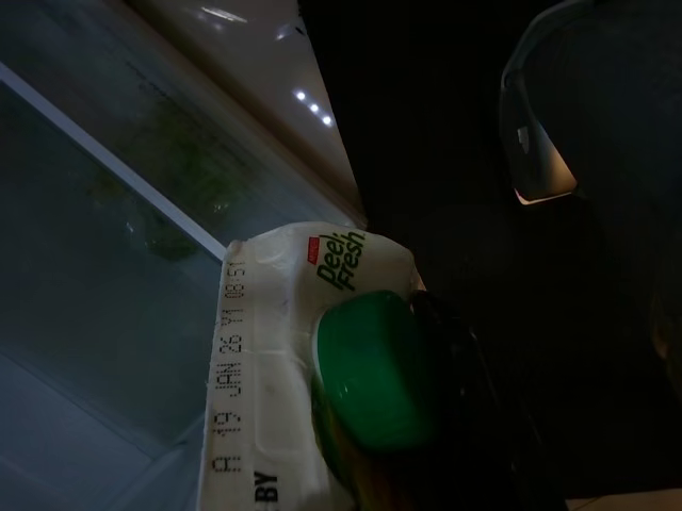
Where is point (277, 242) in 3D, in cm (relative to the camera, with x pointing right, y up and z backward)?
(-1.4, 0.4, -9.1)

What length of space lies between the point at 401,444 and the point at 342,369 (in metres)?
0.014

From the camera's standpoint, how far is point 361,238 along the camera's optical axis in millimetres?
87

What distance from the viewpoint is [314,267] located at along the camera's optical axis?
8.4 centimetres

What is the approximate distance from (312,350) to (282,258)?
2.2 cm

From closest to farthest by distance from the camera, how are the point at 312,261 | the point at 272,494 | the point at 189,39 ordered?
the point at 272,494 → the point at 312,261 → the point at 189,39

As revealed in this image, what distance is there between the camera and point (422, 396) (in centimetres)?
6.6

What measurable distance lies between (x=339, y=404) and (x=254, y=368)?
0.053ft

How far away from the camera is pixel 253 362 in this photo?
0.073 metres

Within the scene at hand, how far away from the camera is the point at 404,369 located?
0.217 ft

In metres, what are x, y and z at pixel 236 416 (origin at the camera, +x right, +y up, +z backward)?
(-0.017, -0.025, -0.067)

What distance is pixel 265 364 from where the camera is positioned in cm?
7.2

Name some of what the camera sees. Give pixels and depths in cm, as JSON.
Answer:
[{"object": "green-capped white carton", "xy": [308, 372], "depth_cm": 7.1}]

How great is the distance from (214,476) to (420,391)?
0.033 metres

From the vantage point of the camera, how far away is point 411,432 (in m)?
0.064

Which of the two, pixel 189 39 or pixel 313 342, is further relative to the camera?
pixel 189 39

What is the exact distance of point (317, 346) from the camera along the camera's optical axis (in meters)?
0.073

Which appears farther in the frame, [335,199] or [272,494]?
[335,199]
